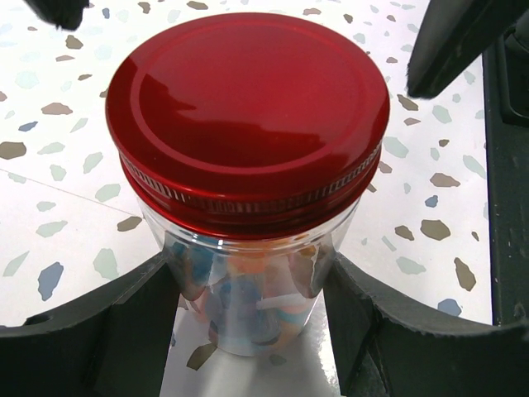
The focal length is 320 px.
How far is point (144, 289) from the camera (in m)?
0.099
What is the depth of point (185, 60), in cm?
7.6
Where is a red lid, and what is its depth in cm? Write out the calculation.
Location: (246, 119)
Endpoints: (109, 126), (385, 126)
Span in pixels = 385 - 109 = 276 px
Physical span: about 5.6 cm
Distance = focal length * physical span / span in pixels = 320 * 5.6 / 276 = 6.5 cm
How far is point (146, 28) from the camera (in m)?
0.276
